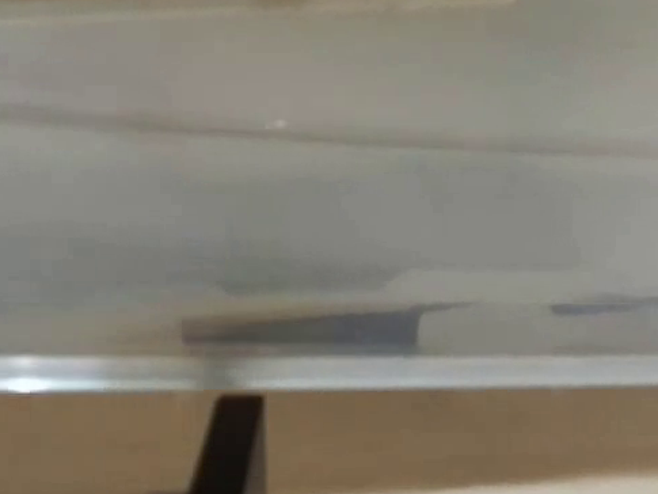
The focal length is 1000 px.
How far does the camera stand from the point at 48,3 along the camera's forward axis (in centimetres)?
14.4

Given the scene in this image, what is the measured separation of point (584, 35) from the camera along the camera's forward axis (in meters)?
0.232

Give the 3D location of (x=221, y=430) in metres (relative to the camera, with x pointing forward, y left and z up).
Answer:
(0.141, 0.015, -0.027)

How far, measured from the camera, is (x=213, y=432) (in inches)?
5.58

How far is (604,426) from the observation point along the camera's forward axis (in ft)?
0.695

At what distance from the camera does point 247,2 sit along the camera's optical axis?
0.151 m

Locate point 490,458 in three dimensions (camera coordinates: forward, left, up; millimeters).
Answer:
(201, -33, -44)

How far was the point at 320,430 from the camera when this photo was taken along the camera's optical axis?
0.199m

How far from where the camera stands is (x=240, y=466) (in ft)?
0.433

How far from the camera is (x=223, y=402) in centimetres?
15.1

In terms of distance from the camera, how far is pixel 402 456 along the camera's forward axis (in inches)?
7.80

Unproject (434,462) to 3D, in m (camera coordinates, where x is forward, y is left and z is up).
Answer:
(0.198, -0.021, -0.044)
